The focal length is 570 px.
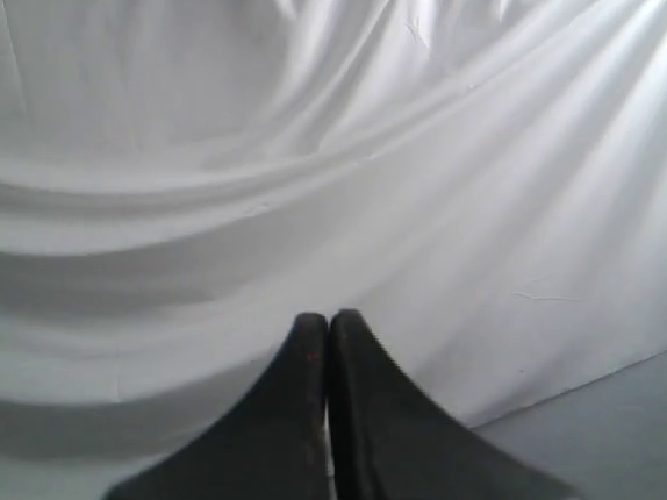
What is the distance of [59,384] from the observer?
1.26m

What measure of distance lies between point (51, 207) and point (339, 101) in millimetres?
634

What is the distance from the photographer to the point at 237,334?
48.64 inches

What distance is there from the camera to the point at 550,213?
1.15 m

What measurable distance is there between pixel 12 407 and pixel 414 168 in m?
1.01

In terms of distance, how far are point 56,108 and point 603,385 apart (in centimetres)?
124.6

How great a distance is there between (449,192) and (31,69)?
0.86m

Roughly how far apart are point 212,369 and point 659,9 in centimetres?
113.3

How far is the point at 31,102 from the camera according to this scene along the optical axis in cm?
113.3

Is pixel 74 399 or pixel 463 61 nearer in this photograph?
pixel 463 61

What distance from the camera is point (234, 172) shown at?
45.65 inches

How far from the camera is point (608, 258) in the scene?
1158mm

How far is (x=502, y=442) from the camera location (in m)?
1.25

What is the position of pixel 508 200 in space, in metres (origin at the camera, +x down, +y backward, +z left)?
(-0.099, -1.150, -0.349)

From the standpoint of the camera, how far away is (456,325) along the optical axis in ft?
3.95

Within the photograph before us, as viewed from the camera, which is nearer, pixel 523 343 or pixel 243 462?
pixel 243 462

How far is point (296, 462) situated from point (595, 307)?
1.24 m

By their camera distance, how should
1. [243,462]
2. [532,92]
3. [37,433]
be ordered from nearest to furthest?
1. [243,462]
2. [532,92]
3. [37,433]

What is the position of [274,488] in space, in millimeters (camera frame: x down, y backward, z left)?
(24, -58, 6)

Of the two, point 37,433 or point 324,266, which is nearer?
point 324,266

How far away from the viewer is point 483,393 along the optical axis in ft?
4.02

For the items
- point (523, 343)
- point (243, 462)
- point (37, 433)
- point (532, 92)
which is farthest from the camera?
point (37, 433)

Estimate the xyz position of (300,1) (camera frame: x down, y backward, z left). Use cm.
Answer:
(-47.5, -107.7, 6.3)
